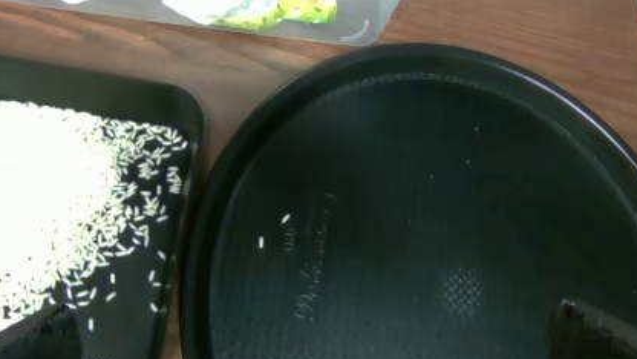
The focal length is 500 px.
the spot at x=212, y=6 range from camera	13.2 in
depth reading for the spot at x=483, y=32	16.6 in
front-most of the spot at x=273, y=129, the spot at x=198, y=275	The spot at x=198, y=275
